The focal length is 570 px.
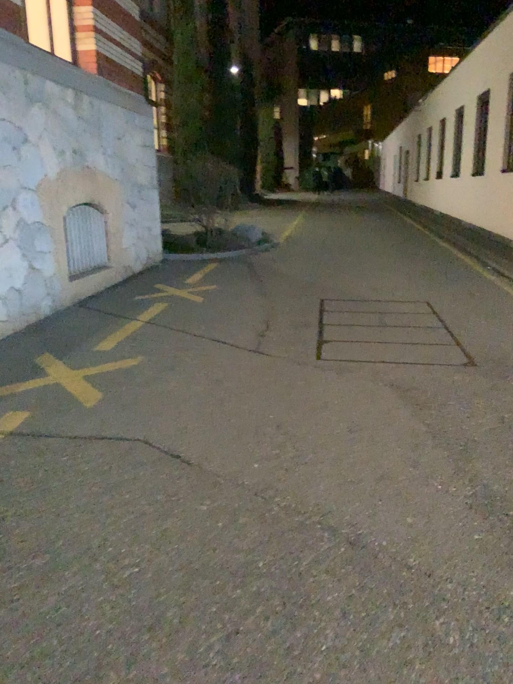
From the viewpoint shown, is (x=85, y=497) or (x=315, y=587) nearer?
(x=315, y=587)

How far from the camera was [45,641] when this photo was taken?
1741 mm

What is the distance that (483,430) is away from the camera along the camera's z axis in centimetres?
319

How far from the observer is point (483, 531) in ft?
7.51

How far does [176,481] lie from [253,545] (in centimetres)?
59

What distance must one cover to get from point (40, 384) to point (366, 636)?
2793 mm

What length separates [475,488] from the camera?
2.59m

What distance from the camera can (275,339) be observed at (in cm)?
481

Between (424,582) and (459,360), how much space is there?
2.60m

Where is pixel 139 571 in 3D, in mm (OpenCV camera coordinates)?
(-421, 857, 2051)

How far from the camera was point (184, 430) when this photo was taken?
317cm

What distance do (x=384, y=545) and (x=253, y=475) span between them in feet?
2.41

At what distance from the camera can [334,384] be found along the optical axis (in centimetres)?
384

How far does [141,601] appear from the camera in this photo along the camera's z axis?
1910 millimetres

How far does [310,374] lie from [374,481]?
4.71 ft

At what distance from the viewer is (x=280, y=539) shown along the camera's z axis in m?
2.24

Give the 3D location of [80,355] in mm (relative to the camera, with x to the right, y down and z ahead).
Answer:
(-1358, 162, 4402)

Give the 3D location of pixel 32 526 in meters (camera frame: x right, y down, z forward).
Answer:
(-0.91, 0.78, 2.32)

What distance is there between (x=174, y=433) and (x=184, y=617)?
1370 mm
